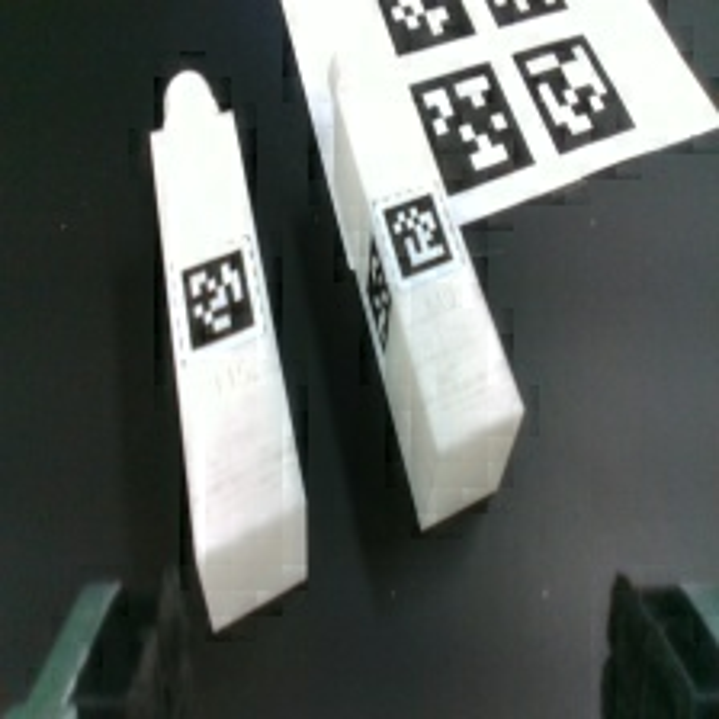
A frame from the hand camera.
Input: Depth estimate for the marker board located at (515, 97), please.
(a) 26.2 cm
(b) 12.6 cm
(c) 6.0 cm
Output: (a) 26.2 cm
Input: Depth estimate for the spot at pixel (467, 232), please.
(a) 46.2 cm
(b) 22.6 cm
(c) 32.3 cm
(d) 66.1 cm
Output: (b) 22.6 cm
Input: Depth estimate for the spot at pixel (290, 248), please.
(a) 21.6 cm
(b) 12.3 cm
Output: (a) 21.6 cm
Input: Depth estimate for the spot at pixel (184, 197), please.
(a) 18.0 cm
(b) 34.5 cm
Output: (a) 18.0 cm
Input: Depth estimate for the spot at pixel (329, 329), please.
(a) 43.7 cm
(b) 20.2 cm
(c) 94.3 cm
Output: (b) 20.2 cm
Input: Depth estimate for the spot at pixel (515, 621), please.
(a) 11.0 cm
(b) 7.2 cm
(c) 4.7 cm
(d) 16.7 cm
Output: (d) 16.7 cm
